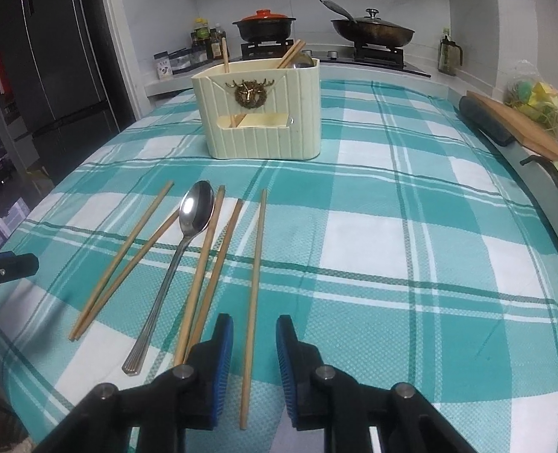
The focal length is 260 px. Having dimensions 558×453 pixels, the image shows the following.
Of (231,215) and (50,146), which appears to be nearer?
(231,215)

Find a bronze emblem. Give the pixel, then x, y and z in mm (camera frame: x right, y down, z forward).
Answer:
(251, 92), at (-28, -158, 280)

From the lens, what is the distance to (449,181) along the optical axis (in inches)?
11.73

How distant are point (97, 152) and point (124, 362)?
0.512 meters

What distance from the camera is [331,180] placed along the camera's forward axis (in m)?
0.302

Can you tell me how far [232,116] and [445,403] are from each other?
14.09 inches

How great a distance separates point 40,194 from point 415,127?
7.641 feet

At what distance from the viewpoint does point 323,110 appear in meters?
0.493

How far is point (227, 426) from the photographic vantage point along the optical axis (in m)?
0.119

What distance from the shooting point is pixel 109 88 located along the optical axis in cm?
72.9

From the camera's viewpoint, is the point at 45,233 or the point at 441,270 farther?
the point at 45,233

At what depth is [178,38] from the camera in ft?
2.927

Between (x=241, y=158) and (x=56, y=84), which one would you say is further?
(x=56, y=84)

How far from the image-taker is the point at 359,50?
0.783m

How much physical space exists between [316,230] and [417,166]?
202 mm

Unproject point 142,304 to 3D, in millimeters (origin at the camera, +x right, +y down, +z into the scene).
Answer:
(-111, 63, 187)

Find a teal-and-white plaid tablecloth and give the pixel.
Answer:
[406, 222]

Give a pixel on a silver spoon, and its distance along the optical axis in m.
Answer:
(196, 210), 0.247 m

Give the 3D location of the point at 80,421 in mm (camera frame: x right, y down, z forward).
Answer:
(-52, 51, 40)

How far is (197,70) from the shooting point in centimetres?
83.0

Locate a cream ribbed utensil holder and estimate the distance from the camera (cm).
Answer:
(264, 111), 29.6 cm
